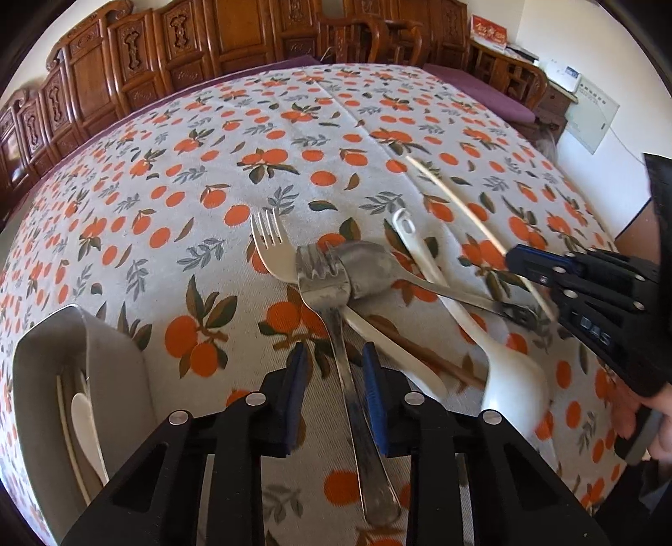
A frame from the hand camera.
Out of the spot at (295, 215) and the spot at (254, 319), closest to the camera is the spot at (254, 319).
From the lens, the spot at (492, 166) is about 0.232 metres away.
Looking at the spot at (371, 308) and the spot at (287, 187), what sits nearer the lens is the spot at (371, 308).
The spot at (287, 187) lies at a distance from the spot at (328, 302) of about 0.113 metres.
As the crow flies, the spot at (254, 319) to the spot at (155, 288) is 0.083 metres.
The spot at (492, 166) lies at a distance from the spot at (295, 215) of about 0.230 metres.
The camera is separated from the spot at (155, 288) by 0.152 metres.
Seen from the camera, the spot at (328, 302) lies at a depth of 0.137 metres.
